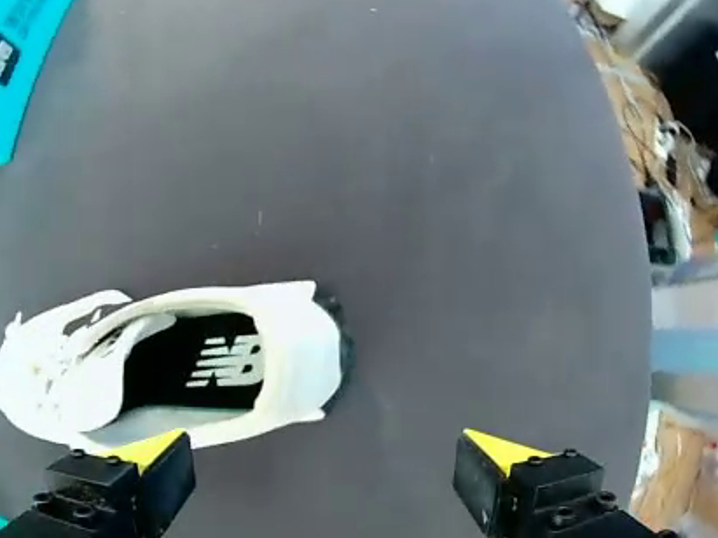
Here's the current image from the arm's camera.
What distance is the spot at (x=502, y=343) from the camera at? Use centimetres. It's about 25.6 centimetres away.
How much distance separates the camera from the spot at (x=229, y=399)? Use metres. It's 0.196 metres away.
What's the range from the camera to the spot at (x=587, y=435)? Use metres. Looks like 0.249 metres.
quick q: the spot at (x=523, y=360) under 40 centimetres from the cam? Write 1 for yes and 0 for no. 1
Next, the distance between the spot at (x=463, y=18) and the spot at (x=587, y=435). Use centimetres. Around 40.6 centimetres, point to point.
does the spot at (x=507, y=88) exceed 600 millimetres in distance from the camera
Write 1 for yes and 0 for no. 0
